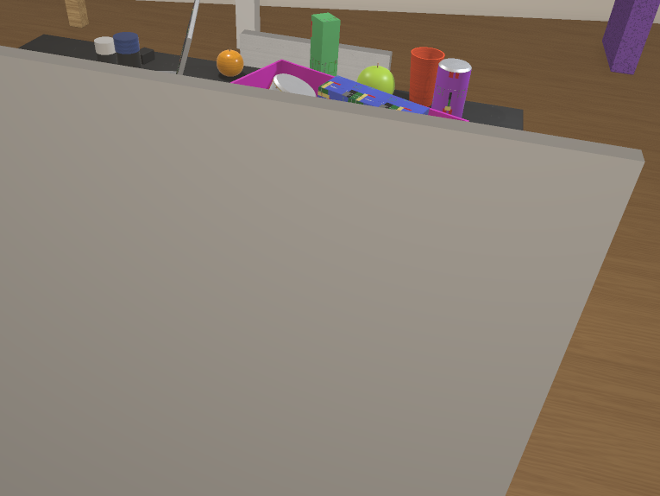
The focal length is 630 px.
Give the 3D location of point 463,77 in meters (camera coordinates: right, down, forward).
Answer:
(0.264, -0.337, 1.235)

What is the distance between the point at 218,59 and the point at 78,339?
0.812 m

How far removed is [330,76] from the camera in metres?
1.168

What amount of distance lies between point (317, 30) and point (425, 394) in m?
0.771

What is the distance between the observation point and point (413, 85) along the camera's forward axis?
1341mm

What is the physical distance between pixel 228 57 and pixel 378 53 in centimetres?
138.3

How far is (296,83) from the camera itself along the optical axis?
1.148 m

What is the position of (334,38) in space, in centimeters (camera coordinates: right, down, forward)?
(0.8, -40.0, 119.8)

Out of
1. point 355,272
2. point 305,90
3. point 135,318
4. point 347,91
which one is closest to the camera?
point 355,272

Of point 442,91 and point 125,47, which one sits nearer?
point 125,47

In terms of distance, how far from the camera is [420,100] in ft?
4.441

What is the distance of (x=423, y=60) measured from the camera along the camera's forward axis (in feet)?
4.240

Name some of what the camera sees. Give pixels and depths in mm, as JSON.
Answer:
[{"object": "cup", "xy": [424, 74], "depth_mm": 1312}, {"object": "can", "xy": [451, 86], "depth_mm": 1244}]

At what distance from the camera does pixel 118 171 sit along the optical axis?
62.0 centimetres

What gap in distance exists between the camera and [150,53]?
57.73 inches

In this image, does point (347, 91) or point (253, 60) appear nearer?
point (347, 91)

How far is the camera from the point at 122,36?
2.540 feet

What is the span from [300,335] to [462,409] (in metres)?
0.200
